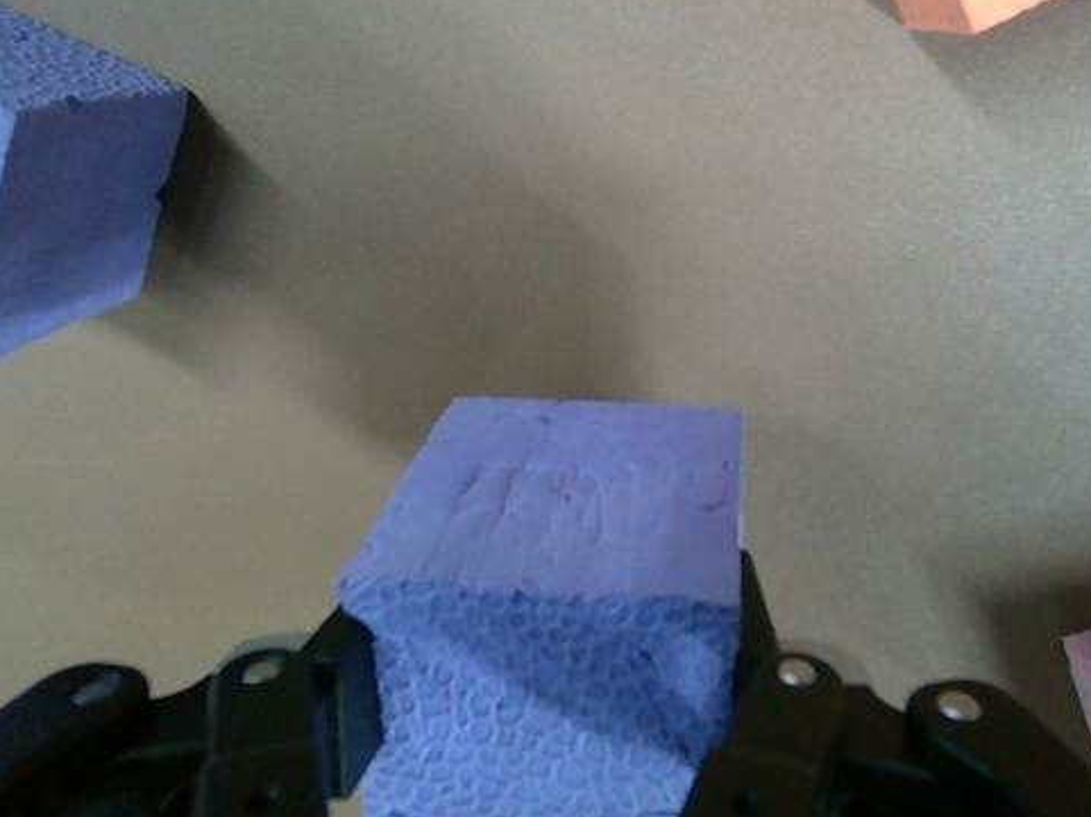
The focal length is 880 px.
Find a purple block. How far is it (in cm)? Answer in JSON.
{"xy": [30, 141], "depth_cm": 17.0}
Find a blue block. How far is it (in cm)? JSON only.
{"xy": [545, 575], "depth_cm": 12.7}
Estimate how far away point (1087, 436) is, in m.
0.216
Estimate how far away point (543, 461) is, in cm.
15.9
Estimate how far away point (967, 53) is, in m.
0.193
